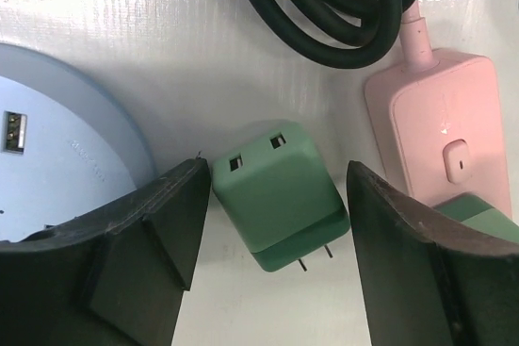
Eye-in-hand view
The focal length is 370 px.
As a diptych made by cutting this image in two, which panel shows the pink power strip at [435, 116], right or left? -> Right.
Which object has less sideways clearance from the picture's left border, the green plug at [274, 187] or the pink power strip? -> The green plug.
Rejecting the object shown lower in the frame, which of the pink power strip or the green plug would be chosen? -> The pink power strip.
